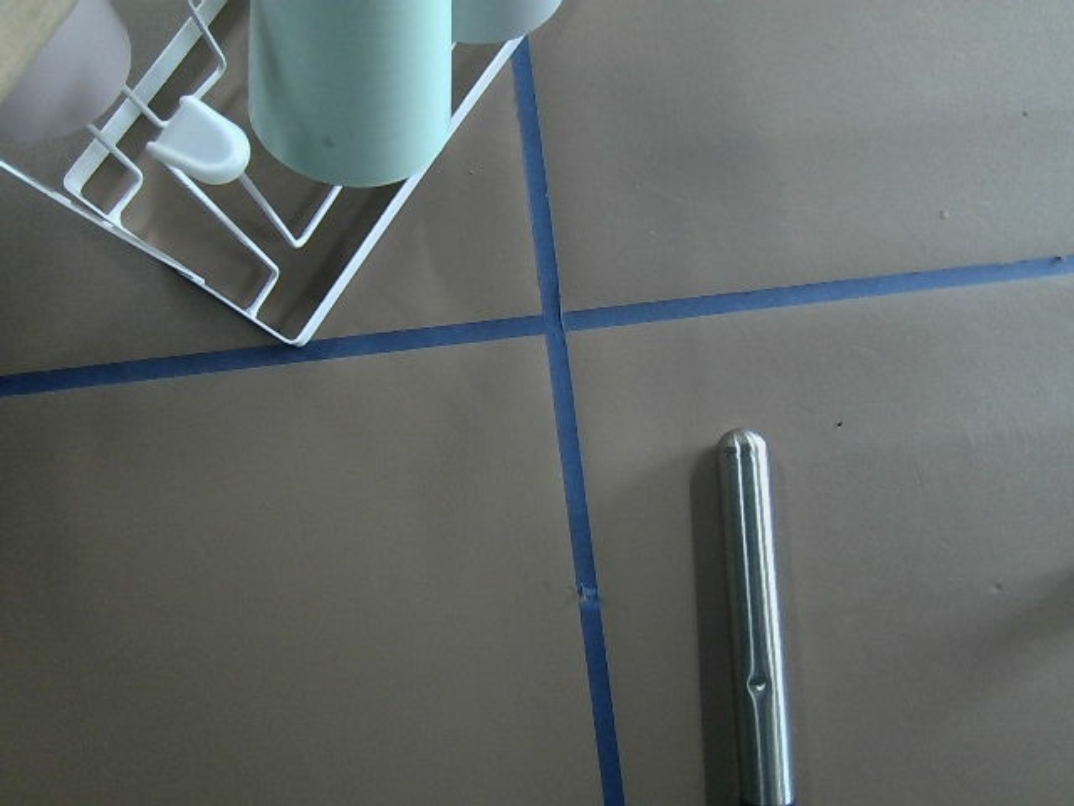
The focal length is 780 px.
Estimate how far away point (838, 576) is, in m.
0.386
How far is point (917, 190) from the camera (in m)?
0.398
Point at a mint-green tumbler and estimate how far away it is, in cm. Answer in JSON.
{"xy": [351, 86], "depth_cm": 25.3}
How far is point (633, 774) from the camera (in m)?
0.374
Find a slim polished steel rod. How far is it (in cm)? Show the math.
Pixel: (749, 620)
Edge pixels: (733, 619), (781, 616)
Size in the image = √((781 - 733)² + (619 - 616)²) = 48 px
True size ≈ 2.2 cm
Distance = focal length × true size / size in the image = 780 × 2.2 / 48 = 35.8 cm
